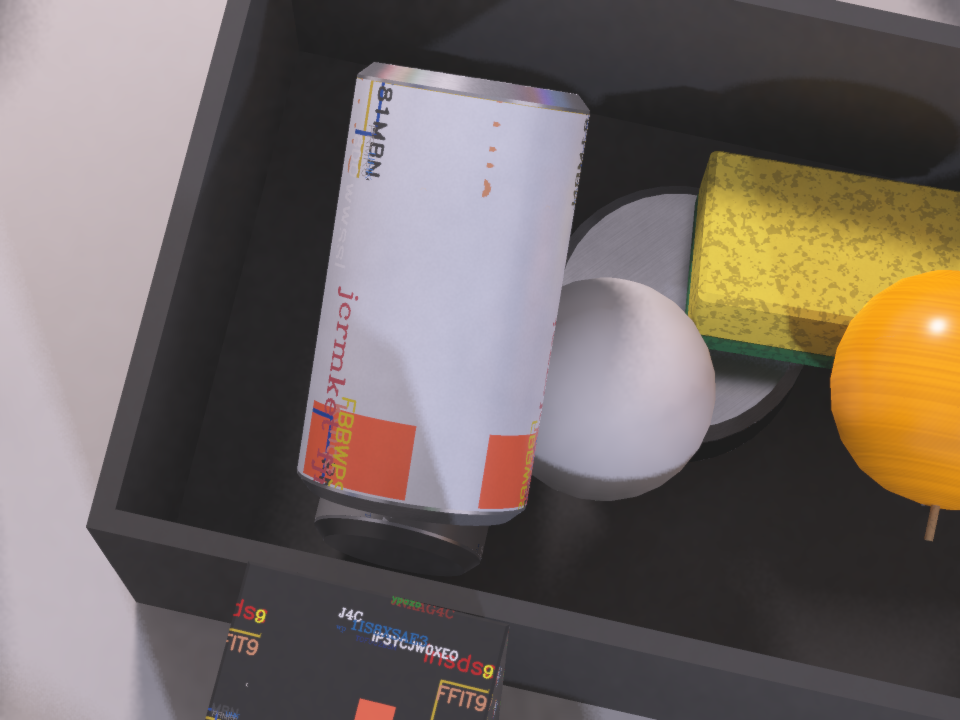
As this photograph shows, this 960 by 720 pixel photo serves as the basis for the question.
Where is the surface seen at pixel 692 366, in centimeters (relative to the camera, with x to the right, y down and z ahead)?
(6.2, 0.2, 78.3)

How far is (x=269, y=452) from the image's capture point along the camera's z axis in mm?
867

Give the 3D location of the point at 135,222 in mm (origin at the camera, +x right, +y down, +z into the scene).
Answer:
(-114, -46, 890)

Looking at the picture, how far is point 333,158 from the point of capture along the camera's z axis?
0.894 metres

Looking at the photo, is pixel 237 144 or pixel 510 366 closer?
pixel 510 366

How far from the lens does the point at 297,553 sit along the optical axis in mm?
740

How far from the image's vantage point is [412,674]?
650mm

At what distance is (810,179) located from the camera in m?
0.828

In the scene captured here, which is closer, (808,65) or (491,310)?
(491,310)

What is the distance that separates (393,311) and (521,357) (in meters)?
0.038

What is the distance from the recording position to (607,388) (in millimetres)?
771

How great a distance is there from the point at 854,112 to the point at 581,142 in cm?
13.5

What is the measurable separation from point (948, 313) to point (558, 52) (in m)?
0.174

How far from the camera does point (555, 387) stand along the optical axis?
2.541ft

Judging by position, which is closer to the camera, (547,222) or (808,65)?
(547,222)

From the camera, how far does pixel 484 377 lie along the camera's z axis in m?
0.733

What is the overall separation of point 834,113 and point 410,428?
202 millimetres
